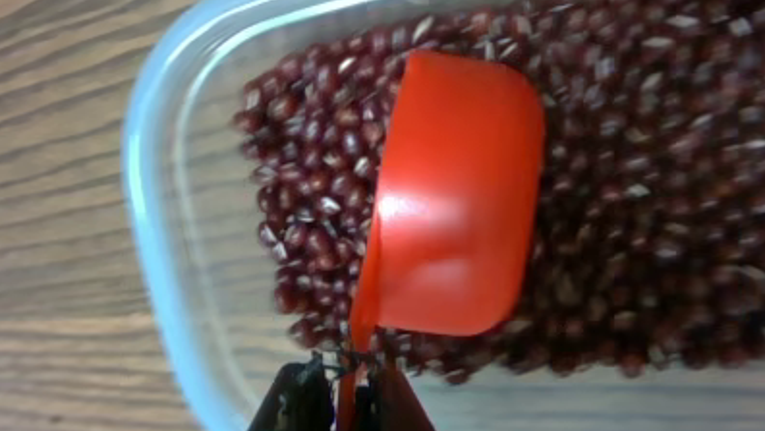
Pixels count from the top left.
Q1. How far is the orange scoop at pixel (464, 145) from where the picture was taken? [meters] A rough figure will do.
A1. 0.13

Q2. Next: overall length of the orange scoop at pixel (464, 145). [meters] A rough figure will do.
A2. 0.06

